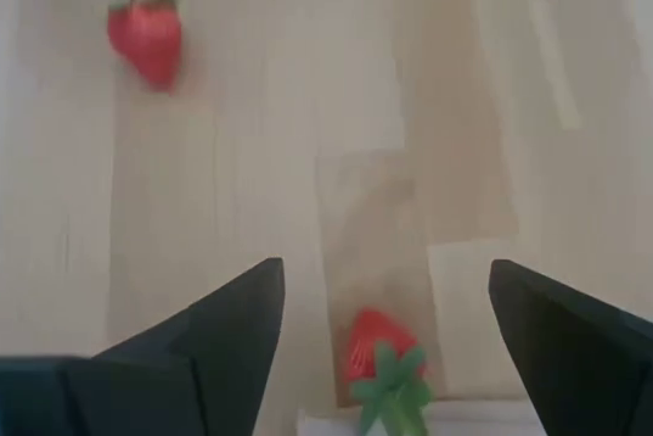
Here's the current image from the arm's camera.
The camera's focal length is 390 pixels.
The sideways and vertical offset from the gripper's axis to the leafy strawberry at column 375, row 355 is 0.1 in to the right and 2.1 in down.
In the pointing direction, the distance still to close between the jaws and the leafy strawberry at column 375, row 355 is 1.3 in.
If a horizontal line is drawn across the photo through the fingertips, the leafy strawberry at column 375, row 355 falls below it.
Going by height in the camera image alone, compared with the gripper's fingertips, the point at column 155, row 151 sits higher.
